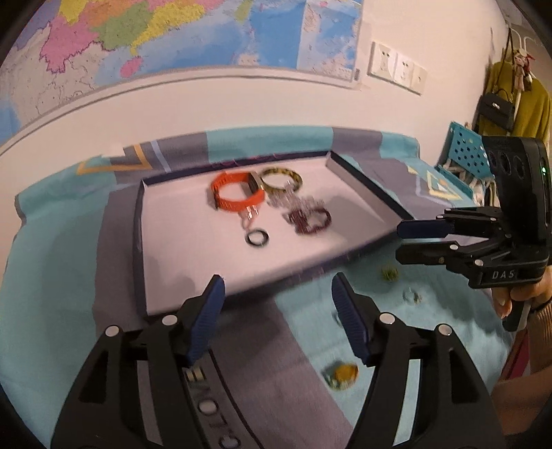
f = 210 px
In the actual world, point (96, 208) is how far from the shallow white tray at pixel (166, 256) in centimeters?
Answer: 16.8
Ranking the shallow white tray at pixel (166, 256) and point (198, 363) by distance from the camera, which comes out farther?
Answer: shallow white tray at pixel (166, 256)
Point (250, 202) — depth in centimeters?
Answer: 23.5
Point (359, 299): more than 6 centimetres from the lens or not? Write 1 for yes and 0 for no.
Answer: 1
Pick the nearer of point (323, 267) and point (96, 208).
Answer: point (323, 267)
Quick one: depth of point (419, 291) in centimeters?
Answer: 18.4
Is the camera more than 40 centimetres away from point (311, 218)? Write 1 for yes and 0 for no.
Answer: 0
